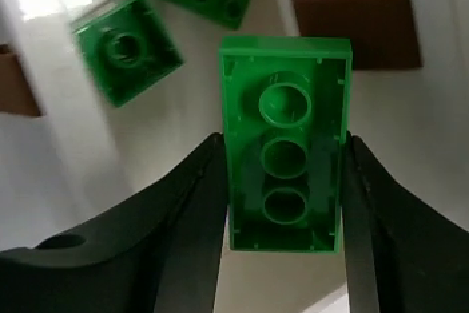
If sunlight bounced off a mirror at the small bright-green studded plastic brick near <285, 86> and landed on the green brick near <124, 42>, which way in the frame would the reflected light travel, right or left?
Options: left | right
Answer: left
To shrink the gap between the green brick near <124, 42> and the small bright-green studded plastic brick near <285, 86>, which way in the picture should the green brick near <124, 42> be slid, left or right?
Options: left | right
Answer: right
